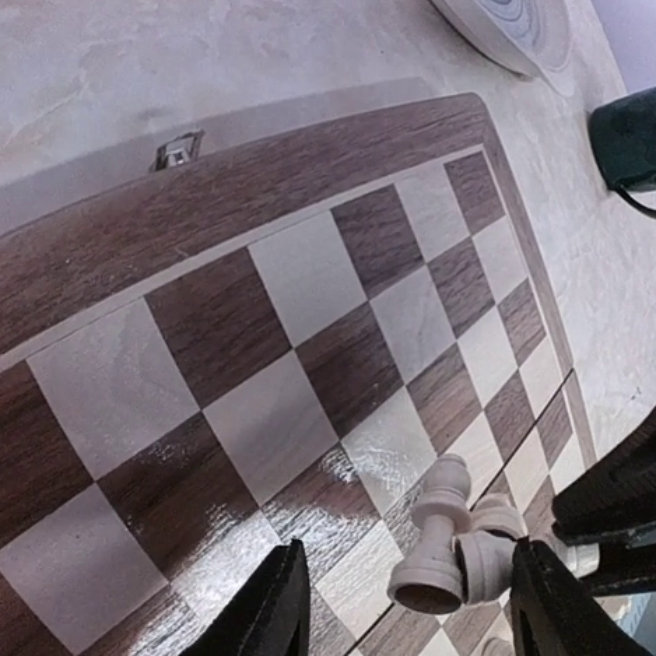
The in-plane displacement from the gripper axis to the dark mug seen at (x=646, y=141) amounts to 193 mm to the right and 64 mm up.
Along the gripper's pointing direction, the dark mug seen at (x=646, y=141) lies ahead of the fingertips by 302 mm.
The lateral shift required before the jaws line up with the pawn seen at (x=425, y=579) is 3 mm to the right.
